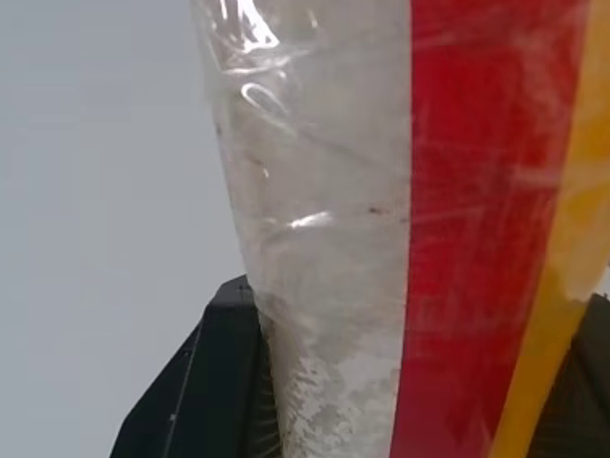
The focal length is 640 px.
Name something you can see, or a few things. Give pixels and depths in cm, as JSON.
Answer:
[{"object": "bottle", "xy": [355, 130], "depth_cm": 5.9}]

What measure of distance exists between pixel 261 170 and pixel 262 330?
0.065 feet

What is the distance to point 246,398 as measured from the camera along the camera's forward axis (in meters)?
0.064

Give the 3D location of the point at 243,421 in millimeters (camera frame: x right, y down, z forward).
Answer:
(-6, 19, 62)

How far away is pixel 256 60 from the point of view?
0.062 m

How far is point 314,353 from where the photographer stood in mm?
71

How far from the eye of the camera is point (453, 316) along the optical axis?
6.4cm

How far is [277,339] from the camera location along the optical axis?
7.3 cm

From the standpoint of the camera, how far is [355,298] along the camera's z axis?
0.216 feet

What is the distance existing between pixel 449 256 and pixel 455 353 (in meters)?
0.012

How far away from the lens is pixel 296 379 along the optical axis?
0.074m

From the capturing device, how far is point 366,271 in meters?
0.064

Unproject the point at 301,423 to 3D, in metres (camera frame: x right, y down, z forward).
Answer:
(0.000, 0.024, 0.078)

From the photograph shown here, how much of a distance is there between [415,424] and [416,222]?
0.027m

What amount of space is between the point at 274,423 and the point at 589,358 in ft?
0.119
